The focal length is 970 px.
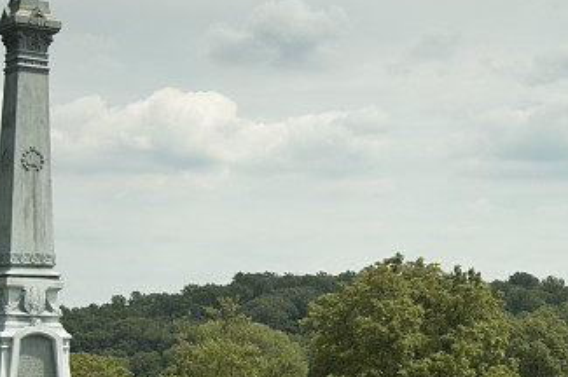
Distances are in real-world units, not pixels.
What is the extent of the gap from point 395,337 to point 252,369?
34.3ft

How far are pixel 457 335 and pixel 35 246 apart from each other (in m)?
19.8

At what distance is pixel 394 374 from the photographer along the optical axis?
33524 mm

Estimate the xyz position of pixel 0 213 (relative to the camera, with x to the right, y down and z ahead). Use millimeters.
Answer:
(-5435, 538, 19825)

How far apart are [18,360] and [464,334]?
20285 mm

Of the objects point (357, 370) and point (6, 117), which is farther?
point (357, 370)

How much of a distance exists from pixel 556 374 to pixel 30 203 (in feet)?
125

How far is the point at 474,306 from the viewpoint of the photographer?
3663 cm

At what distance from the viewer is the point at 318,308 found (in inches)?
1385

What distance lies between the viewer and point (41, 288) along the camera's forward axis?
19.4 meters

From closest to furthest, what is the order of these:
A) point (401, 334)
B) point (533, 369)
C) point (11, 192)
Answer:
point (11, 192) < point (401, 334) < point (533, 369)

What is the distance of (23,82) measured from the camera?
66.0ft

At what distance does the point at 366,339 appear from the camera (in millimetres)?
33536

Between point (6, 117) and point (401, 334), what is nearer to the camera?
point (6, 117)

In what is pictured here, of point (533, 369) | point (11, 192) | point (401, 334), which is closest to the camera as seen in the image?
point (11, 192)

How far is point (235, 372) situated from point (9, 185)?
2387cm

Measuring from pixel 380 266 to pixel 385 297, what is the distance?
6.61ft

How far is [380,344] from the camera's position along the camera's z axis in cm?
3379

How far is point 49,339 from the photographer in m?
19.3

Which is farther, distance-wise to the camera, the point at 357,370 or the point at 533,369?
the point at 533,369

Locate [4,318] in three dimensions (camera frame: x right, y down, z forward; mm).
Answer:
(-5208, 2492, 19045)

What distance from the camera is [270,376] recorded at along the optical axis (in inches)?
1718

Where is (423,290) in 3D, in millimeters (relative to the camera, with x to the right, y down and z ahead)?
(5250, 3854, 35997)
